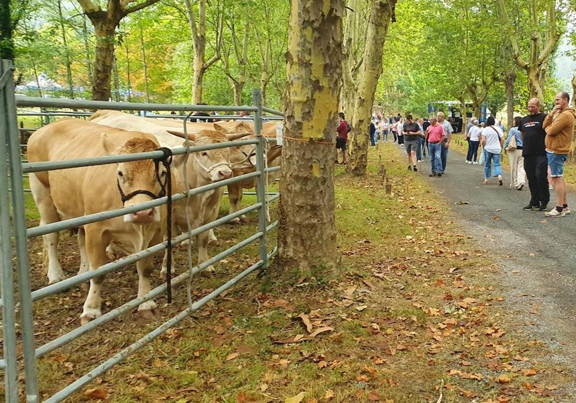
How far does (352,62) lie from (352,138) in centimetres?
1238

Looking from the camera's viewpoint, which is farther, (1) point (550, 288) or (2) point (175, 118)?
(2) point (175, 118)

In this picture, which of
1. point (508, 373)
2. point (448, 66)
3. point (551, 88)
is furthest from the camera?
point (551, 88)

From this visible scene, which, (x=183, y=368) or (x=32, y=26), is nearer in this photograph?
(x=183, y=368)

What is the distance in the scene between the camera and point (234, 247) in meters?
5.58

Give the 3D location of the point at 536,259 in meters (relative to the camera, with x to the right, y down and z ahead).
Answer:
(3.28, 0.76, 6.96)

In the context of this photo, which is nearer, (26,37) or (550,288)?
(550,288)

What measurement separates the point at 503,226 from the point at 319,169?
4.91 m

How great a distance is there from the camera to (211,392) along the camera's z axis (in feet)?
12.4

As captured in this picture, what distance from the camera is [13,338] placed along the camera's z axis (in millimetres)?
2936

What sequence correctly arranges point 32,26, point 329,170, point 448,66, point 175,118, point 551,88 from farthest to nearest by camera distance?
point 551,88, point 448,66, point 32,26, point 175,118, point 329,170

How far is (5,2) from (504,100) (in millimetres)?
56395

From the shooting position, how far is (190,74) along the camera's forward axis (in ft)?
155

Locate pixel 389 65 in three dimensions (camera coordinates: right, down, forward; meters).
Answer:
(8.52, -11.48, 44.44)

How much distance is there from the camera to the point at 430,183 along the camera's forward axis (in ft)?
50.9

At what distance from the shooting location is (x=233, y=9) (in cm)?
2570

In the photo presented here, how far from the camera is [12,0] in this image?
1085cm

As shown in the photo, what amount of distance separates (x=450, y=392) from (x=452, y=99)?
52388 millimetres

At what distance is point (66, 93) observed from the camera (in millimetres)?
25984

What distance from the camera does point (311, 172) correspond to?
564 centimetres

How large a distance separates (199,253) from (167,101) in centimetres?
5217

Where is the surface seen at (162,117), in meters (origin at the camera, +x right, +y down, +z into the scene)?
(-2.14, -1.43, 8.98)

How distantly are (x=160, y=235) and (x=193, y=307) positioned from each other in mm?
890
